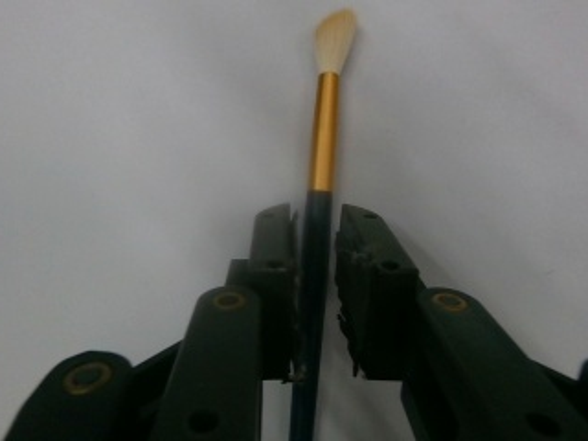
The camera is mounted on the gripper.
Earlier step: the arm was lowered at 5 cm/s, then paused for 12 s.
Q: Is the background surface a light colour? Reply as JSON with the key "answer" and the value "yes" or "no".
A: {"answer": "yes"}
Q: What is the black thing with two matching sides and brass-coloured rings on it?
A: It is a gripper with two jaws.
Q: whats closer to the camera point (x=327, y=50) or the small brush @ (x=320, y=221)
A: The small brush @ (x=320, y=221).
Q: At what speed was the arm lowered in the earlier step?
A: 5 cm/s
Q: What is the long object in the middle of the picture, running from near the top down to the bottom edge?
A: A paintbrush
